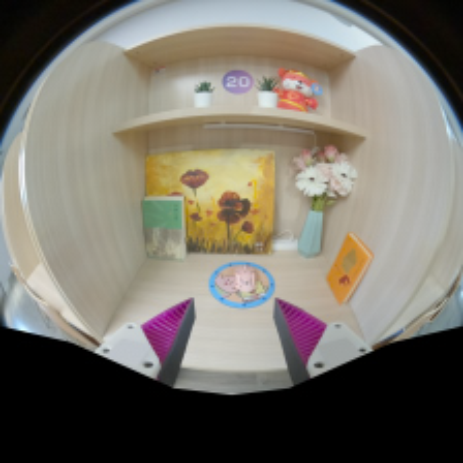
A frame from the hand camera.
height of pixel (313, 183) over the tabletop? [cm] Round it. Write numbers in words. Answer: Thirty-one centimetres
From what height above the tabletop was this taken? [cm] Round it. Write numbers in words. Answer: Forty-three centimetres
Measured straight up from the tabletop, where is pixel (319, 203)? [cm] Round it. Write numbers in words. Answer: Twenty-three centimetres
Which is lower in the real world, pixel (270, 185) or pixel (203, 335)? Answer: Pixel (203, 335)
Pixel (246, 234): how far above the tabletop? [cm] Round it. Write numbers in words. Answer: Nine centimetres
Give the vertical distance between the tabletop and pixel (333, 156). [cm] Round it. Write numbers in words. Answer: Forty-one centimetres
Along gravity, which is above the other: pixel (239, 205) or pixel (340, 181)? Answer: Pixel (340, 181)
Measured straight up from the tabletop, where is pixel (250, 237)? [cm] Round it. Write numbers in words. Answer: Eight centimetres
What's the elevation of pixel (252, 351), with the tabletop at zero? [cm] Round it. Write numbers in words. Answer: Zero centimetres
